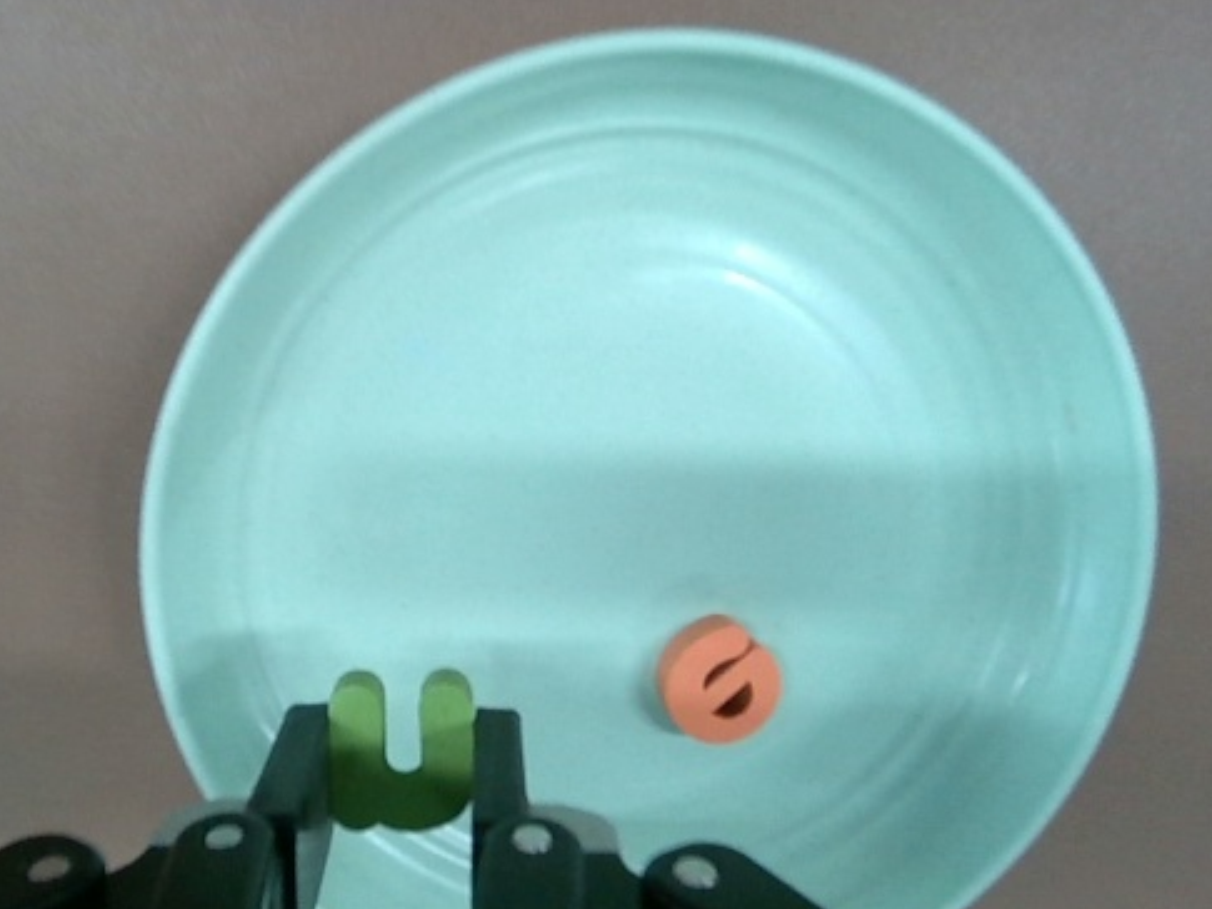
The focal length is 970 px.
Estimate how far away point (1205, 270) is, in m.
0.211
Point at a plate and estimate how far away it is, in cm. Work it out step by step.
Position in the image: (668, 328)
Endpoints: (188, 345), (1150, 568)
Size in pixels = sqrt((1150 - 188)**2 + (568 - 345)**2) = 988 px
Real size ~ 19.2 cm
Distance from the camera = focal length * real size / size in pixels = 970 * 19.2 / 988 = 18.9 cm
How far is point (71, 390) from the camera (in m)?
0.200
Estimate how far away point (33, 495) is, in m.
0.203
